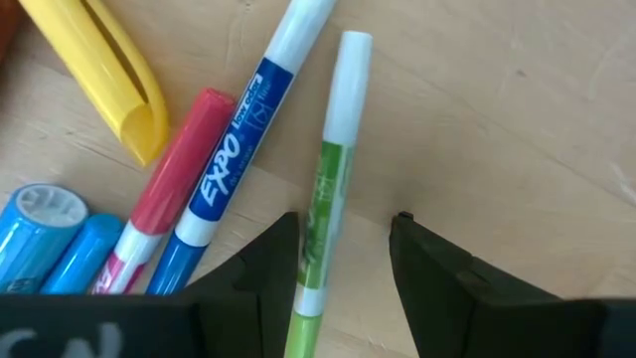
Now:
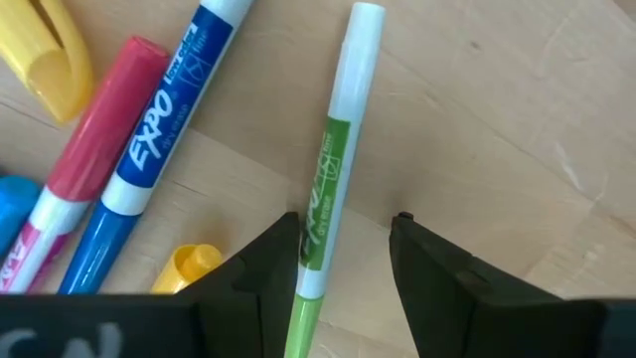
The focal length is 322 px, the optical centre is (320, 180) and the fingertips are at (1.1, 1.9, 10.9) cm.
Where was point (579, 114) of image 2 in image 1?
out of view
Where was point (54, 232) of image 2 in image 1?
[134, 262]
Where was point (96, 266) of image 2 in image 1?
[170, 291]
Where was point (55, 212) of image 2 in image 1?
[135, 244]
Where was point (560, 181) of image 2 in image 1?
[619, 201]
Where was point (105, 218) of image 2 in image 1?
[178, 249]
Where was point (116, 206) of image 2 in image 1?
[187, 238]
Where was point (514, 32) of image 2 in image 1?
[561, 58]
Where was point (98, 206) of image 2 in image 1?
[172, 238]
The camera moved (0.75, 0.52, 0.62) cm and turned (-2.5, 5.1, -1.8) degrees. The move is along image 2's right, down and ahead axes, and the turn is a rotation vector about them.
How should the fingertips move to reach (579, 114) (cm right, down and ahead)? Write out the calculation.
In image 1: out of view, so can't triangulate
Estimated depth ≈ 10.8 cm
Right of the camera = (x - centre x) · depth / focal length = (579 - 320) · 10.8 / 322 = 8.7 cm
Down from the camera = (y - centre y) · depth / focal length = (114 - 180) · 10.8 / 322 = -2.2 cm
Offset = (right, down, depth) - fingertips = (8.7, -2.2, 10.8) - (1.1, 1.9, 10.9) = (7.6, -4.1, -0.1) cm
If I closed now, would that point be between the fingertips? no
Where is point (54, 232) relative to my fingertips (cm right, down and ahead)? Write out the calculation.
In image 1: (134, 262)
Lens distortion: small
Corrected for the turn = (134, 262) rotated by (2.5, -5.1, 1.8) degrees = (93, 245)
Disparity in x = 93 - 54 = 39 px
Pixels from centre = 93 - 320 = -227 px
Depth = (focal length · move right - pixels from centre · move ahead) / disparity = (322 · 0.75 - (-227) · 0.62) / 39 = (241.5 - (-140.74)) / 39 = 382.24 / 39 = 9.8 cm
Right of the camera = (x - centre x) · depth / focal length = (54 - 320) · 9.8 / 322 = -8.1 cm
Down from the camera = (y - centre y) · depth / focal length = (232 - 180) · 9.8 / 322 = 1.6 cm
Offset = (right, down, depth) - fingertips = (-8.1, 1.6, 9.8) - (1.1, 1.9, 10.9) = (-9.2, -0.3, -1.1) cm
If I closed now, would that point be between the fingertips? no
